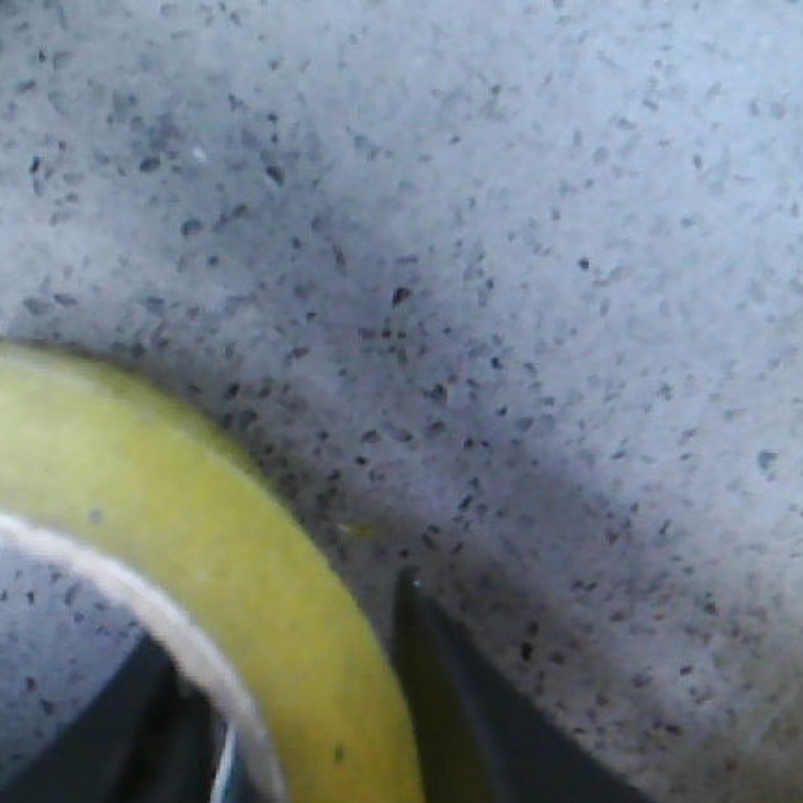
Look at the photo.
[INFO] tool-frame up/down offset to the tape at <56, 455>: up by 3.7 centimeters
[INFO] the tape at <56, 455> lateral side: left
